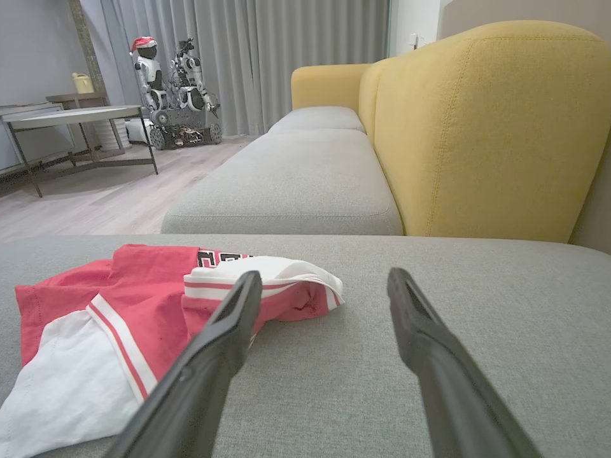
Measured from the camera, point (565, 248) is 45.4 centimetres away.
Measured from the camera, point (391, 238) is 48.6 centimetres away.
Measured from the camera, point (287, 62) is 357.3 centimetres away.
Measured from the camera, point (506, 327) is 28.4 centimetres away.
Measured from the camera, point (575, 306) is 31.0 centimetres away.
Measured from the camera, point (355, 212) is 68.6 centimetres away.
The camera sees point (131, 54) at a depth of 344.6 centimetres.
